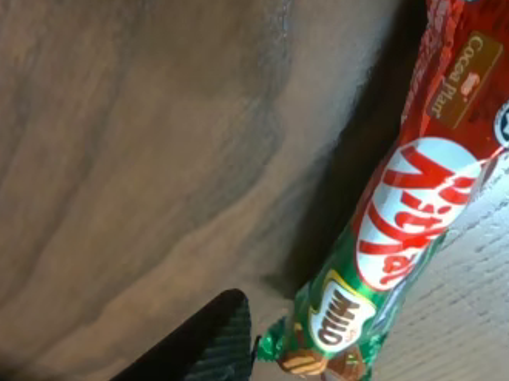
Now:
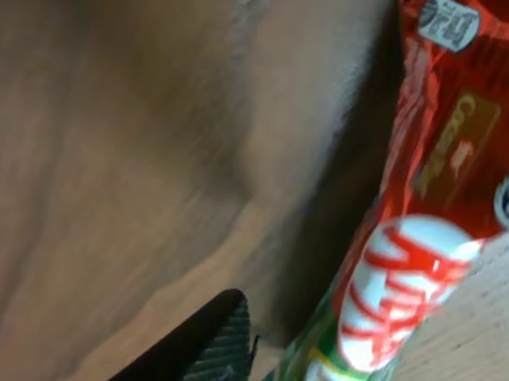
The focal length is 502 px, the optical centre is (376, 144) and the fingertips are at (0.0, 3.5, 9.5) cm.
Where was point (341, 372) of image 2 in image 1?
[355, 290]
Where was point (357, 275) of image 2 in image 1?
[376, 195]
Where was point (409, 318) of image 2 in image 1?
[419, 235]
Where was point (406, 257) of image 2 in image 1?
[420, 174]
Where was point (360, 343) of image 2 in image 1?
[374, 258]
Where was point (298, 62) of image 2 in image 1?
[334, 20]
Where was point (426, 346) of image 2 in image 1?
[425, 300]
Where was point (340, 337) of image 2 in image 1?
[356, 255]
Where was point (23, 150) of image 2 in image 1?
[87, 90]
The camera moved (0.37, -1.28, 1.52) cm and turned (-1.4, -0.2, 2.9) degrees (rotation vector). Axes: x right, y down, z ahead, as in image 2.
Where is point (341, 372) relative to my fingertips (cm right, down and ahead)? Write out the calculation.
Same point in image 1: (355, 290)
Lens distortion: small
Without the rotation = (355, 290) rotated by (1.4, 0.2, -2.9) degrees = (364, 278)
Shift in y = 278 − 372 = -94 px
Pixels from centre = 278 − 144 = 134 px
Depth = (focal length × move down − pixels from centre × move ahead) / shift = (502 × (-1.28) − 134 × 1.52) / (-94) = (-642.56 − 203.68) / (-94) = -846.24 / (-94) = 9.0 cm
Right of the camera = (x − centre x) × depth / focal length = (341 − 376) × 9.0 / 502 = -0.6 cm
Down from the camera = (y − centre y) × depth / focal length = (372 − 144) × 9.0 / 502 = 4.1 cm
Offset = (right, down, depth) − fingertips = (-0.6, 4.1, 9.0) − (0.0, 3.5, 9.5) = (-0.6, 0.6, -0.5) cm
Between the fingers? yes
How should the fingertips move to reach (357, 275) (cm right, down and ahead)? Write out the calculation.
Same point in image 1: (376, 195)
Lens distortion: small
Without the rotation = (376, 195) rotated by (1.4, 0.2, -2.9) degrees = (380, 183)
Shift in y = 183 − 275 = -92 px
Pixels from centre = 183 − 144 = 39 px
Depth = (focal length × move down − pixels from centre × move ahead) / shift = (502 × (-1.28) − 39 × 1.52) / (-92) = (-642.56 − 59.28) / (-92) = -701.84 / (-92) = 7.6 cm
Right of the camera = (x − centre x) × depth / focal length = (357 − 376) × 7.6 / 502 = -0.3 cm
Down from the camera = (y − centre y) × depth / focal length = (275 − 144) × 7.6 / 502 = 2.0 cm
Offset = (right, down, depth) − fingertips = (-0.3, 2.0, 7.6) − (0.0, 3.5, 9.5) = (-0.3, -1.5, -1.9) cm
Between the fingers? no
